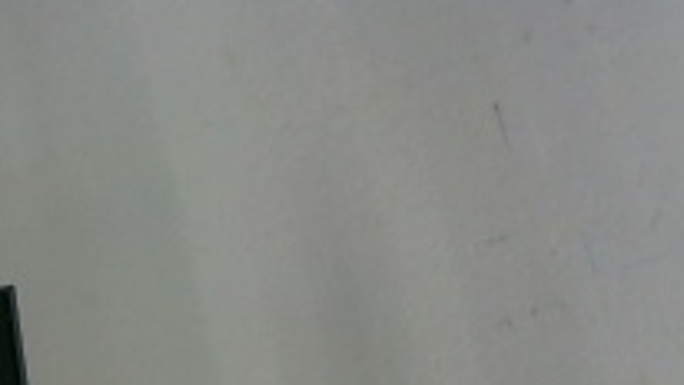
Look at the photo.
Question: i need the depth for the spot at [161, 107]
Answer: 24.7 cm

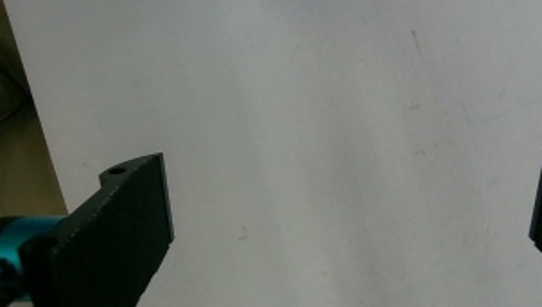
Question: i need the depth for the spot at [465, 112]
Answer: 22.1 cm

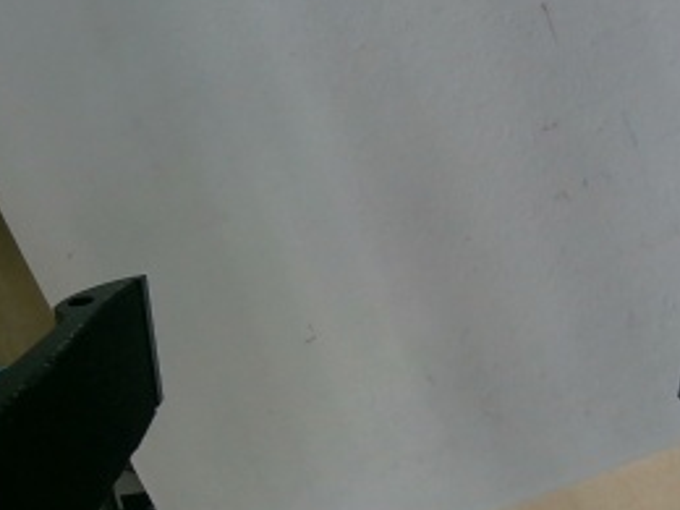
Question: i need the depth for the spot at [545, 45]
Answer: 21.5 cm

